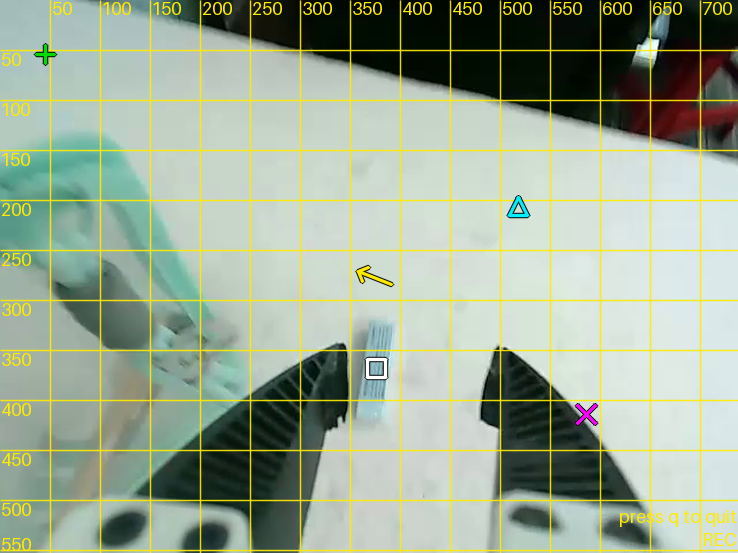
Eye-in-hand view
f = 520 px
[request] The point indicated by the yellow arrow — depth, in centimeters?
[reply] ~37.7 cm
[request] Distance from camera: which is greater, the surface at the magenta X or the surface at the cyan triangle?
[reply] the surface at the cyan triangle
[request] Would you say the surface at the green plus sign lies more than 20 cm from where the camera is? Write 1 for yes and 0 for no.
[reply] 1
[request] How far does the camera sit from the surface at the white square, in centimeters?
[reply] ~33.4 cm
